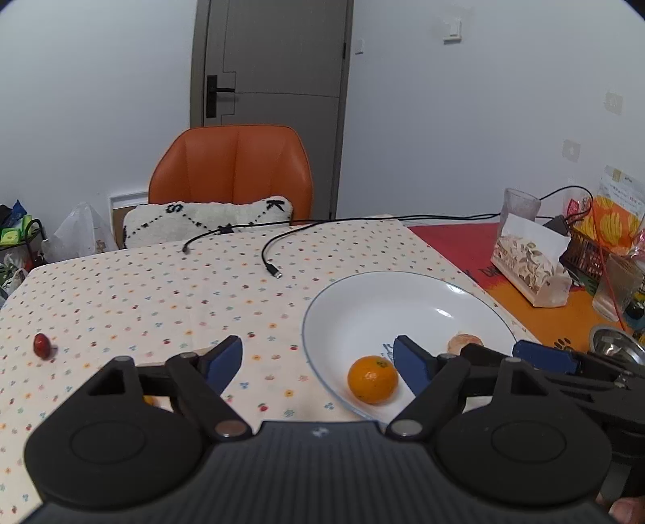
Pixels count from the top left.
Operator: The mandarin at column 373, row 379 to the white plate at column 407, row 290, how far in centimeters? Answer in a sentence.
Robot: Going straight from the mandarin at column 373, row 379 to the white plate at column 407, row 290 covers 14.5 cm.
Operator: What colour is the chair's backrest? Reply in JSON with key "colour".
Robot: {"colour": "orange-brown"}
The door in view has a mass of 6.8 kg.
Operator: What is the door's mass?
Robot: The door has a mass of 6.8 kg.
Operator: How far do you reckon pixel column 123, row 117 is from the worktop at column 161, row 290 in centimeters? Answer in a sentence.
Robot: As the crow flies, pixel column 123, row 117 to the worktop at column 161, row 290 is 141.4 cm.
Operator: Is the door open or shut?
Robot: Shut
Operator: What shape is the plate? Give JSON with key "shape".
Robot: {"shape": "round"}
